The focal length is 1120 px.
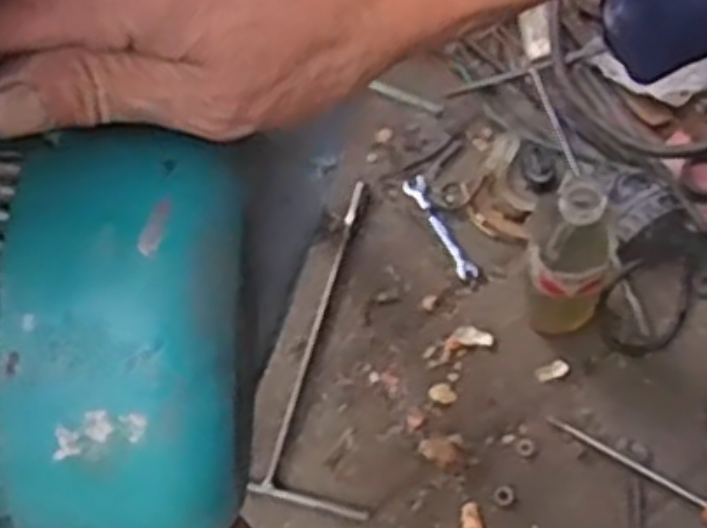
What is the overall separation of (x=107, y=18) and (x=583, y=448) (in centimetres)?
75.2

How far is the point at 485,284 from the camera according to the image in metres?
1.030

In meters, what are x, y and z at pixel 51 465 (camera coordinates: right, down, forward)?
(-0.081, 0.055, 0.309)

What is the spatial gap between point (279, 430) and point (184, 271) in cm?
66.6

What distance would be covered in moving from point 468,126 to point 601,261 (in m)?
0.295

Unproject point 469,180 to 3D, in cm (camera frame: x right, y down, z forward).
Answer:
(11.2, -7.9, 106.2)

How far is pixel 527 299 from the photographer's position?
1.014 meters

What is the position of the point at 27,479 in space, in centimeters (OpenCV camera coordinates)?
(-9.0, 6.0, 31.5)

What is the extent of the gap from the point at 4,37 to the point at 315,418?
0.723 metres

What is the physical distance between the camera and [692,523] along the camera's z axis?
921 millimetres

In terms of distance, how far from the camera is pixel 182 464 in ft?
1.027

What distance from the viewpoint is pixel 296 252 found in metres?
0.578

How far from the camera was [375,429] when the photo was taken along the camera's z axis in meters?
0.979

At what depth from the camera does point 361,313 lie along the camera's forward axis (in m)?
1.024

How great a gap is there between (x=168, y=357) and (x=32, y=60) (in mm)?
85

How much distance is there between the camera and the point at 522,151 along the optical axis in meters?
1.059

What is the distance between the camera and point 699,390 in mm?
975

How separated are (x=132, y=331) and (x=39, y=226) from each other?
0.042m
